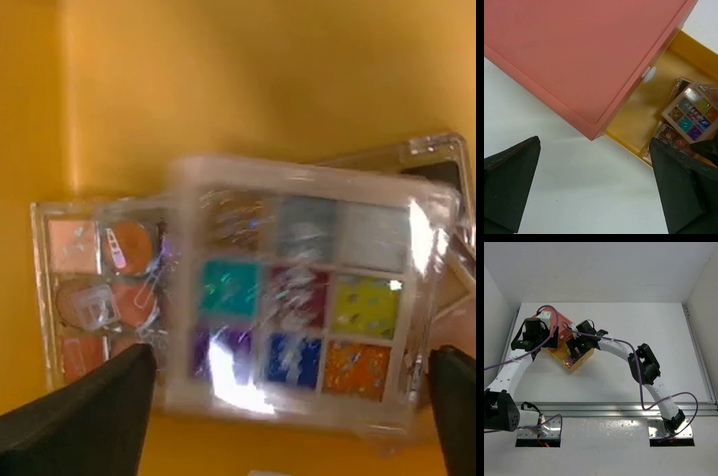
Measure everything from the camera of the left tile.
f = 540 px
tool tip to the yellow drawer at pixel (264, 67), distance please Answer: 0.100 meters
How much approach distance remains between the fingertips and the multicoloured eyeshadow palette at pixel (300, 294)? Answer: 0.012 meters
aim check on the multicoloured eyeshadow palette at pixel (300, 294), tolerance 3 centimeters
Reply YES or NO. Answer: YES
